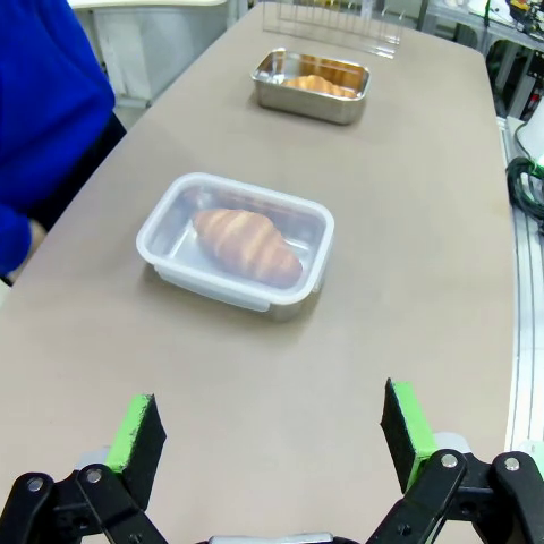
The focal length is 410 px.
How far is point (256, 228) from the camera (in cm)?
44.2
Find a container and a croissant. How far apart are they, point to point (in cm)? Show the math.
Container: at (168, 238), depth ~ 45.8 cm
Croissant: at (241, 238), depth ~ 43.7 cm
Offset across the image ~ 8.5 cm
Depth offset = 45.8 - 43.7 = 2.1 cm
Distance = sqrt(offset across the image**2 + depth offset**2) = sqrt(8.5**2 + 2.1**2) = 8.8 cm
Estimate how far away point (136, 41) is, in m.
1.804
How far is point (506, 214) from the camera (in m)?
0.530
